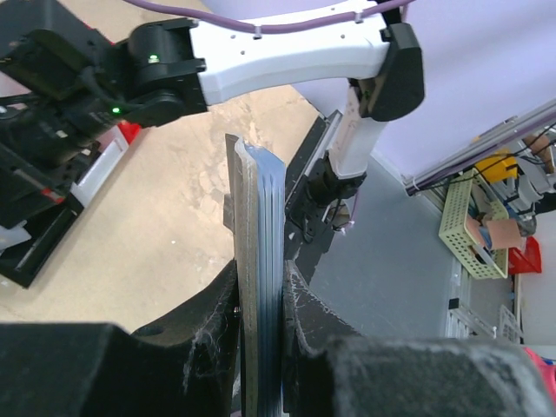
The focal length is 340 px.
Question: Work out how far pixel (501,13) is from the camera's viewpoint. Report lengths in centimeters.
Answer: 63

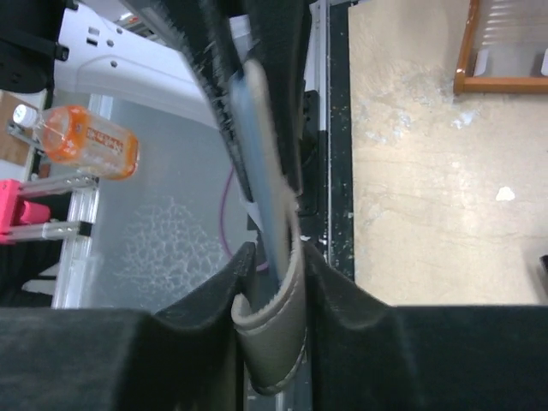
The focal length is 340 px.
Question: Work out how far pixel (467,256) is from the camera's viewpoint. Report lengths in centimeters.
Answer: 39

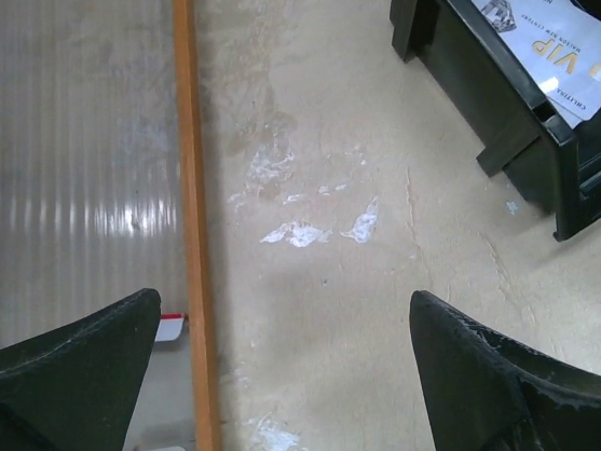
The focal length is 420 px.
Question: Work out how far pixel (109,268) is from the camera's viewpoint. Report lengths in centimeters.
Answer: 27

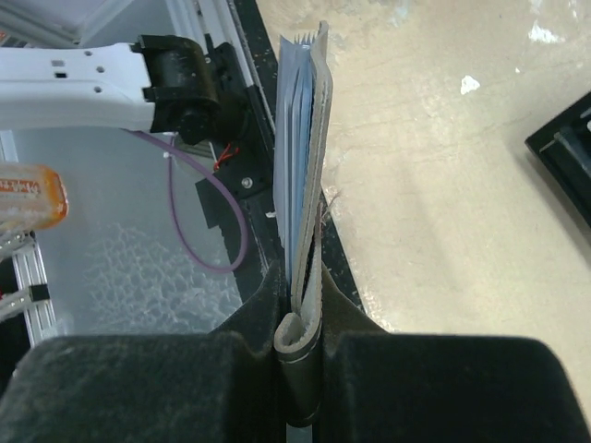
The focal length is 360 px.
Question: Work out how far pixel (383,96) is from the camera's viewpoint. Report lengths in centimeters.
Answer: 39

